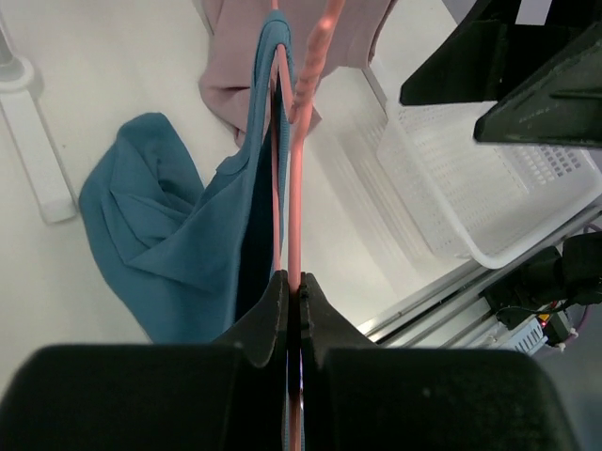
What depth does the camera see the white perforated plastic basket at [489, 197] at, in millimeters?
About 635 millimeters.
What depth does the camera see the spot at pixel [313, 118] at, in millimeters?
About 552 millimeters.
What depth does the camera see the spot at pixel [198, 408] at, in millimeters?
About 31 millimeters.
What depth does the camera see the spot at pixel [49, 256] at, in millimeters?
About 380 millimeters.
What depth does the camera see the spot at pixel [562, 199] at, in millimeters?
About 602 millimeters.
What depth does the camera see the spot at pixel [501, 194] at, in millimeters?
About 649 millimeters.
